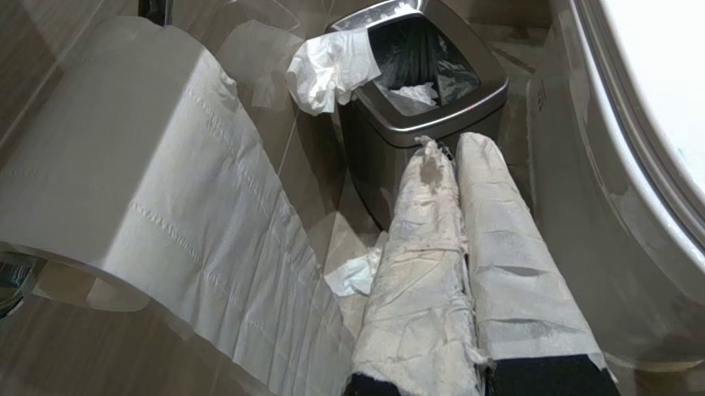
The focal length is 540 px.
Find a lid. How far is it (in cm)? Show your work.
Position in the image: (432, 53)
Edges: (355, 91), (483, 43)
Size in pixels = √((483 − 355)² + (91 − 43)²) = 137 px
Physical size ≈ 18.4 cm
Depth = focal length × physical size / size in pixels = 540 × 18.4 / 137 = 72.5 cm
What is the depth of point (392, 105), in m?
0.658
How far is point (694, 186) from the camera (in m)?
0.377
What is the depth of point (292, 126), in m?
0.662
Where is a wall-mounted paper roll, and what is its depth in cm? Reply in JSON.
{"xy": [136, 195], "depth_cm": 18.9}
